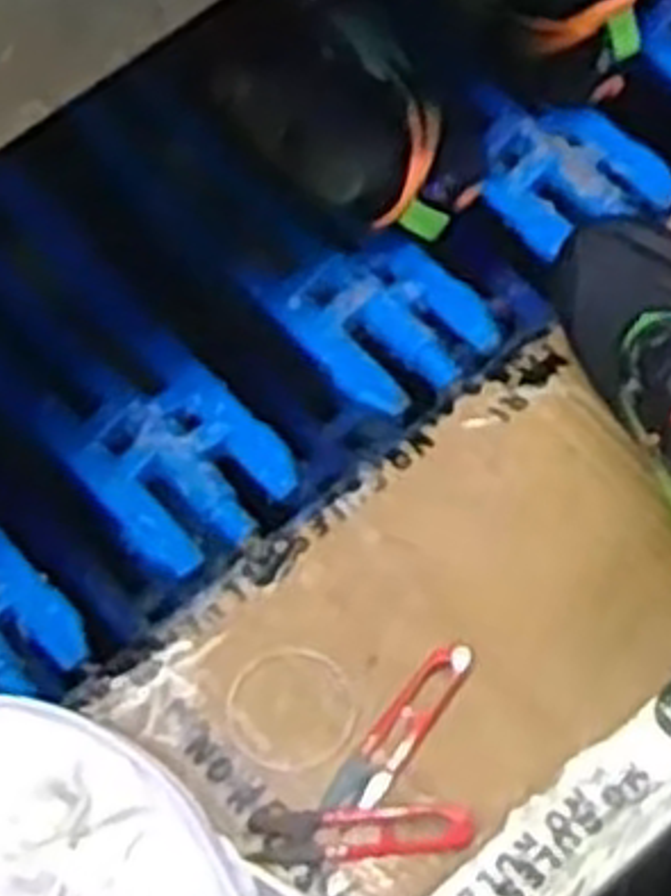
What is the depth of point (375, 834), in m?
0.712
